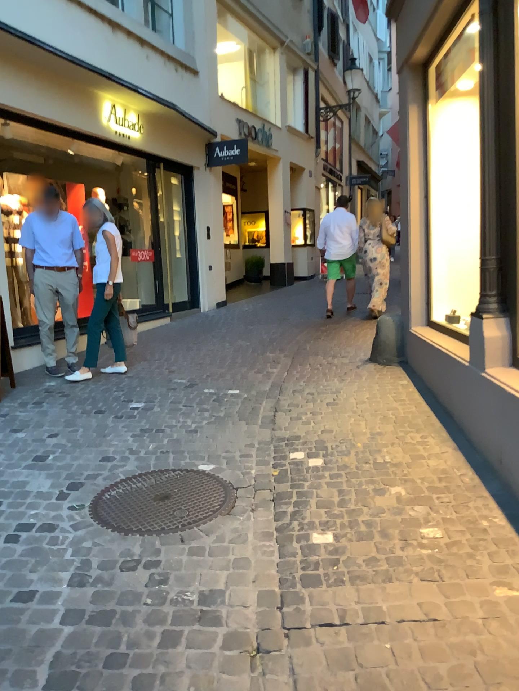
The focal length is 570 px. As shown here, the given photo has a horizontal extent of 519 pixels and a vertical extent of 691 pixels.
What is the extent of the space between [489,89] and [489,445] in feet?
6.31

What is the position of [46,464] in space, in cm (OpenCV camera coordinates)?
(-124, 74, 336)

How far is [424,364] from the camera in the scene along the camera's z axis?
451 centimetres

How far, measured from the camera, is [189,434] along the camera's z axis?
12.6 feet

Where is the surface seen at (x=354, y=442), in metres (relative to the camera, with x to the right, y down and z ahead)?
(0.60, 0.65, 3.58)

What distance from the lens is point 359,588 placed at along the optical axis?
7.05 ft

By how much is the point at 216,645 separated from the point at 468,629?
0.83m

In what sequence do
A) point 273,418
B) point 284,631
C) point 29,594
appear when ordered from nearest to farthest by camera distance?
point 284,631 → point 29,594 → point 273,418

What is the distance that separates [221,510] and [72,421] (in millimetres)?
1694

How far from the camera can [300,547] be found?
2451 millimetres

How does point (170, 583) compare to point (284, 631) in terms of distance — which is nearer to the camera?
point (284, 631)

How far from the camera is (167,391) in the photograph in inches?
187

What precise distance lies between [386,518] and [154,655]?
1.24 m

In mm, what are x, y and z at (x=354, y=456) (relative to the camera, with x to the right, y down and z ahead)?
(563, 696, 3375)

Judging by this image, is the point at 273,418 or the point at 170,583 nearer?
the point at 170,583

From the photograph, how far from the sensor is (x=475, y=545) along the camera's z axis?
237cm

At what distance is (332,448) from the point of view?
352cm

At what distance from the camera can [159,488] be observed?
306 centimetres

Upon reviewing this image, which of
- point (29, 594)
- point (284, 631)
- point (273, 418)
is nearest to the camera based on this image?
point (284, 631)

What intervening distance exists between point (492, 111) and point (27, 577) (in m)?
3.18

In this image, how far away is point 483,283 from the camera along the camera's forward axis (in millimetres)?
3205

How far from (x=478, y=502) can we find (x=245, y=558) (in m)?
1.16
